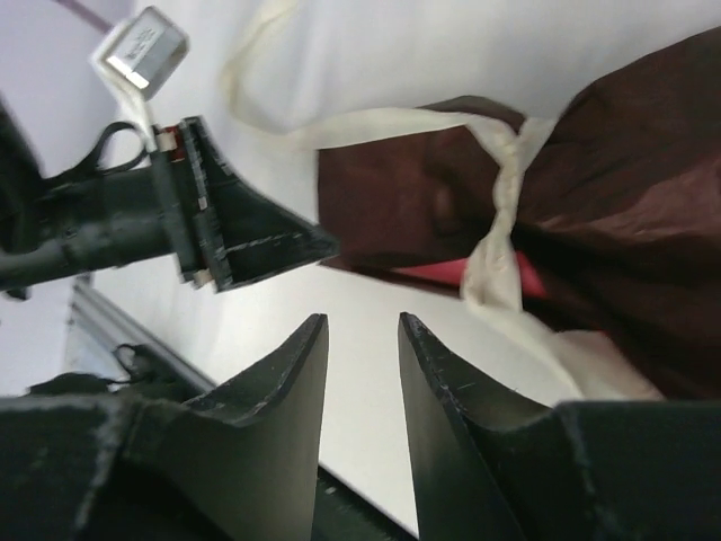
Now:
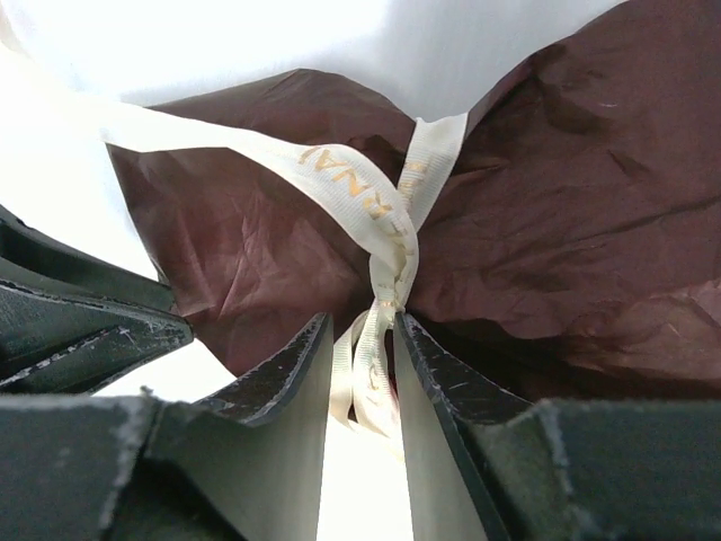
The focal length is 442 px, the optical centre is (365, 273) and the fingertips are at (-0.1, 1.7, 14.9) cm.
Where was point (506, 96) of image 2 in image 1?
[578, 103]
